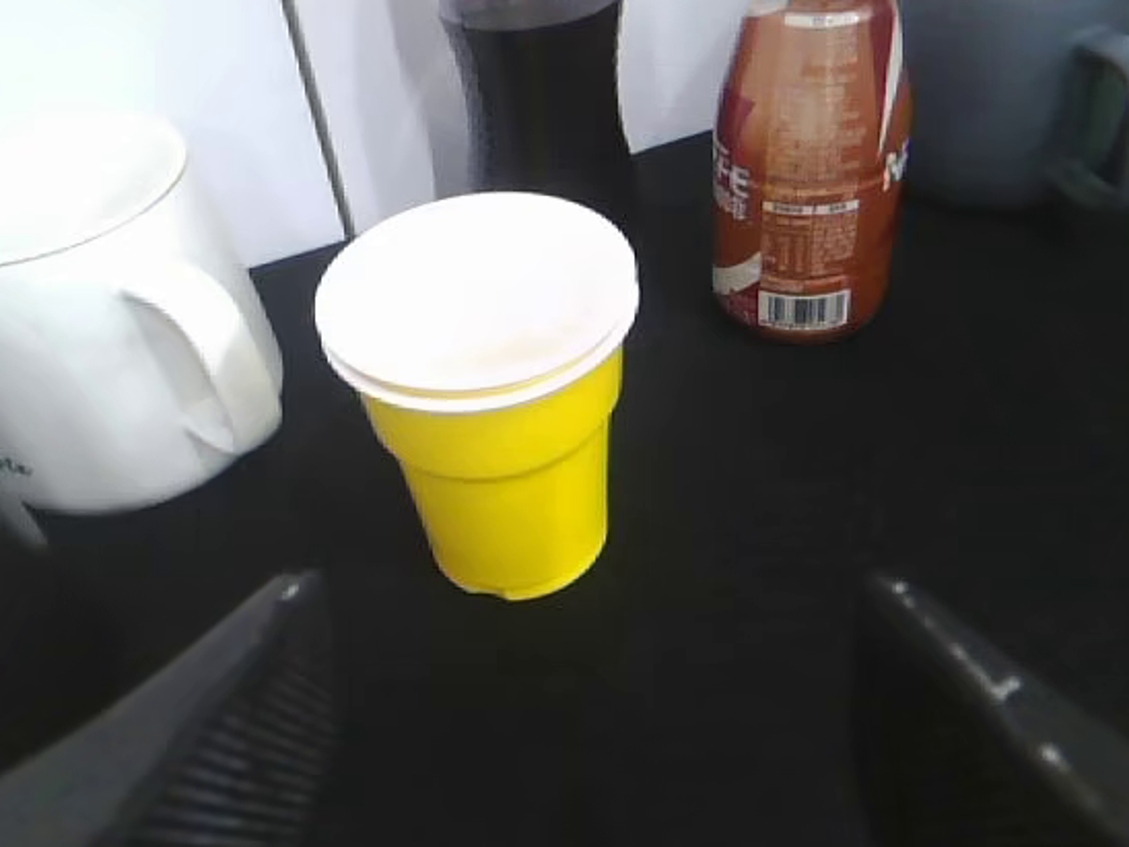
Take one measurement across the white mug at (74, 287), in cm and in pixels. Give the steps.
True size ≈ 11.2 cm
Endpoints: (1, 137), (175, 495)
Size in pixels = sqrt((175 - 1)^2 + (495 - 137)^2) = 398 px
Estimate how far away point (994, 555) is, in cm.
24.7
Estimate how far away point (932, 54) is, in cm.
34.2
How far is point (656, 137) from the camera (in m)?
0.41
